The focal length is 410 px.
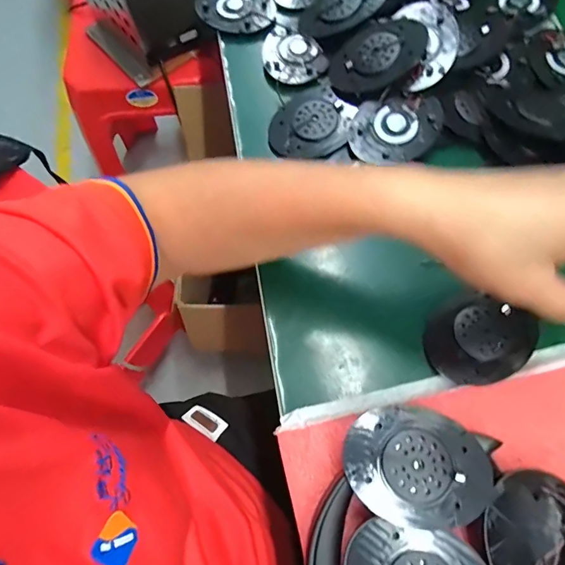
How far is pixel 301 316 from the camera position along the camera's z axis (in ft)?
1.478

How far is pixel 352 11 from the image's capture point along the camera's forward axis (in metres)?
0.412

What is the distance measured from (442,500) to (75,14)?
3.332 ft

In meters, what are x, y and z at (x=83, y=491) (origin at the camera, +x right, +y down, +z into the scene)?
(-0.099, 0.104, 0.199)

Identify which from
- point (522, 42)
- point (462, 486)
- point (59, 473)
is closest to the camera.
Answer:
point (59, 473)

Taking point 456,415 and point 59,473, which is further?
point 456,415

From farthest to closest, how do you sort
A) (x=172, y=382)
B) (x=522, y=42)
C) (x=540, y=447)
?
(x=172, y=382), (x=522, y=42), (x=540, y=447)

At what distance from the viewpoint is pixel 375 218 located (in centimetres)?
22.7

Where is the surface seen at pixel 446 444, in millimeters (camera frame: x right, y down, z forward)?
(101, 100, 248)

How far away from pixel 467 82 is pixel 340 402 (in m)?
0.298

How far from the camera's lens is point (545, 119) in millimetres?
354

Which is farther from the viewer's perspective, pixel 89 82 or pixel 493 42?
pixel 89 82

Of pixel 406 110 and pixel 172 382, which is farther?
pixel 172 382

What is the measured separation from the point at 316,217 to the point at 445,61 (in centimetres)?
23.3

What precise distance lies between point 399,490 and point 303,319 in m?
0.233

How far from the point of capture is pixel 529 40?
410 mm

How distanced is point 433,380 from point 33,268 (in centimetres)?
26.4

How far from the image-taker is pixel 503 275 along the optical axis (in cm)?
20.8

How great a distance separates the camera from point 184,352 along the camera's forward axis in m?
1.025

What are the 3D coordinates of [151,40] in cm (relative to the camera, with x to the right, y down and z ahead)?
(-22.8, -41.8, 75.1)

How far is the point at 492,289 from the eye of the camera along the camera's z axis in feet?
0.701

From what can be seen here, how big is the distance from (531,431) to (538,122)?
25.2 cm

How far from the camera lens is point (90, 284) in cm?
22.8
